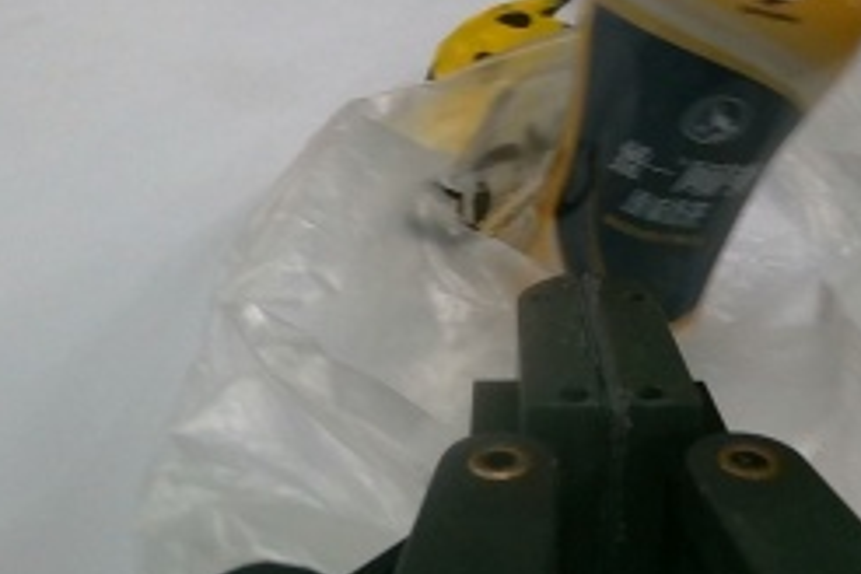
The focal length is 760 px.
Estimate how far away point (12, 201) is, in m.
0.235
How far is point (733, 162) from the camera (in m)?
0.164
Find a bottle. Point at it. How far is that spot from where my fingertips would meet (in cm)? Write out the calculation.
Where the fingertips would meet: at (572, 341), depth ≈ 11.4 cm
Bottle: at (719, 64), depth ≈ 14.5 cm
Ahead = object depth − fingertip depth = 14.5 − 11.4 = 3.1 cm
Right of the fingertips ≈ 3.1 cm
Down from the fingertips ≈ -5.1 cm
Total distance = √(ahead² + right² + down²) = √(3.1² + 3.1² + (-5.1)²) = 6.7 cm
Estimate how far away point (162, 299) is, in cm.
22.1
